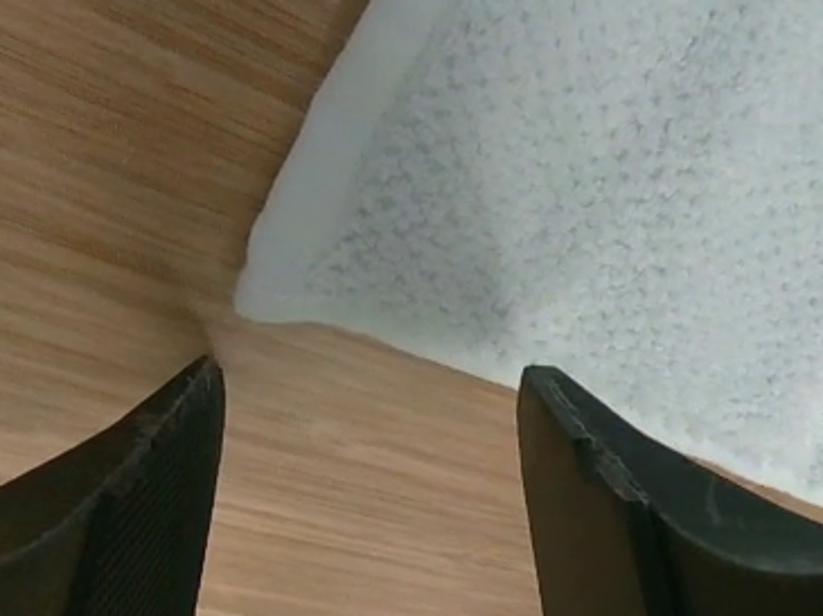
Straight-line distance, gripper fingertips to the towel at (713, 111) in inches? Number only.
2.9
